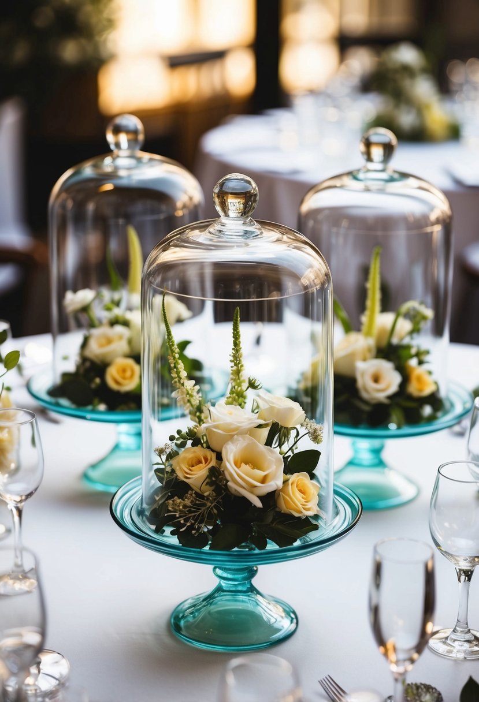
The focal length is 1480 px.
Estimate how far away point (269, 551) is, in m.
1.31
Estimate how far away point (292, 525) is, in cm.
133.8
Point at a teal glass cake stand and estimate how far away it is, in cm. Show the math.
Pixel: (234, 577)
Endpoints: (114, 520), (342, 537)
Span in the image = √((342 − 114)² + (537 − 520)²) = 229 px
Actual span ≈ 21.2 cm
Distance = focal length × actual span ÷ span in the image = 1480 × 21.2 ÷ 229 = 137.0 cm
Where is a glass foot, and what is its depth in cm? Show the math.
Pixel: (234, 615)
Endpoints: (172, 616), (296, 615)
Span in the image = √((296 − 172)² + (616 − 615)²) = 124 px
Actual span ≈ 11.6 cm
Distance = focal length × actual span ÷ span in the image = 1480 × 11.6 ÷ 124 = 138.5 cm
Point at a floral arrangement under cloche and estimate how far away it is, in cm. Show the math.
Pixel: (235, 462)
Endpoints: (166, 298), (254, 546)
Span in the image = √((254 − 166)² + (546 − 298)²) = 263 px
Actual span ≈ 23.9 cm
Distance = focal length × actual span ÷ span in the image = 1480 × 23.9 ÷ 263 = 134.5 cm
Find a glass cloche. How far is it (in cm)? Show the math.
Pixel: (237, 378)
Endpoints: (234, 173), (237, 544)
Span in the image = √((237 − 234)² + (544 − 173)²) = 371 px
Actual span ≈ 36.1 cm
Distance = focal length × actual span ÷ span in the image = 1480 × 36.1 ÷ 371 = 144.0 cm
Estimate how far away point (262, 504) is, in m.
1.34
